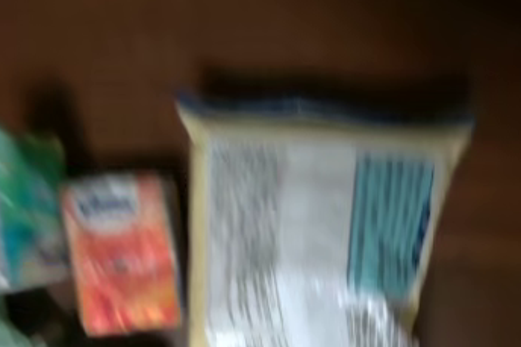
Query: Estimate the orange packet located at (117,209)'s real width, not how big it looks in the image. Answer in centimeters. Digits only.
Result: 5.1
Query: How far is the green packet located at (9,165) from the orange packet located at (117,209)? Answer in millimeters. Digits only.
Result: 50
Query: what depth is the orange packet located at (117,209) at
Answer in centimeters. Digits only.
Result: 23.6
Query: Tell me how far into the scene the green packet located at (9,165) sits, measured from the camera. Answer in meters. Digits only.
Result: 0.220
